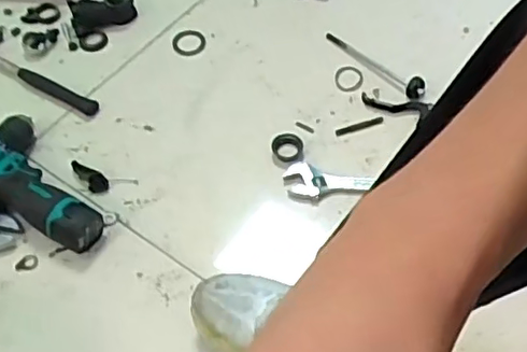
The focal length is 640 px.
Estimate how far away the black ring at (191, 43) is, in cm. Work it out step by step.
Edges: (171, 43), (206, 43)
True span ≈ 5.3 cm
Apparent span = 206 - 171 = 35 px
Depth = focal length * true span / apparent span = 640 * 5.3 / 35 = 96.9 cm
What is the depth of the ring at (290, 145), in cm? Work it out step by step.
Edges: (271, 147), (303, 147)
True span ≈ 4.4 cm
Apparent span = 303 - 271 = 32 px
Depth = focal length * true span / apparent span = 640 * 4.4 / 32 = 88.0 cm
